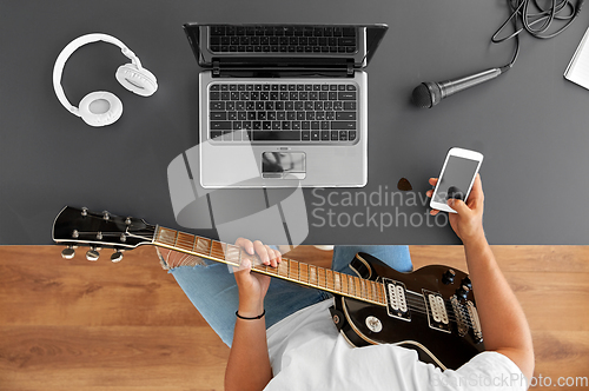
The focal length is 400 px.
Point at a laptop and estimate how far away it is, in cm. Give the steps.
Pixel: (283, 104)
Edge pixels: (200, 111), (365, 99)
Size in the image = sqrt((365 - 200)^2 + (111 - 99)^2) = 165 px
Physical size ≈ 31.9 cm
Distance from the camera = focal length * physical size / size in the image = 400 * 31.9 / 165 = 77.3 cm
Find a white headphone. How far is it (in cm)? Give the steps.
Pixel: (104, 99)
Edge pixels: (53, 85), (157, 81)
Size in the image = sqrt((157 - 53)^2 + (85 - 81)^2) = 104 px
Physical size ≈ 19.3 cm
Distance from the camera = focal length * physical size / size in the image = 400 * 19.3 / 104 = 74.2 cm
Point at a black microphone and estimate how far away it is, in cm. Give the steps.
Pixel: (449, 87)
Edge pixels: (411, 100), (508, 68)
Size in the image = sqrt((508 - 411)^2 + (100 - 68)^2) = 102 px
Physical size ≈ 19.6 cm
Distance from the camera = focal length * physical size / size in the image = 400 * 19.6 / 102 = 76.9 cm
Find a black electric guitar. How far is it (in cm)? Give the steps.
Pixel: (357, 306)
Edge pixels: (57, 218), (477, 327)
Size in the image = sqrt((477 - 57)^2 + (327 - 218)^2) = 434 px
Physical size ≈ 91.2 cm
Distance from the camera = focal length * physical size / size in the image = 400 * 91.2 / 434 = 84.1 cm
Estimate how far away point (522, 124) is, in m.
0.80
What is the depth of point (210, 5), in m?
0.79
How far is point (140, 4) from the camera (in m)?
0.78
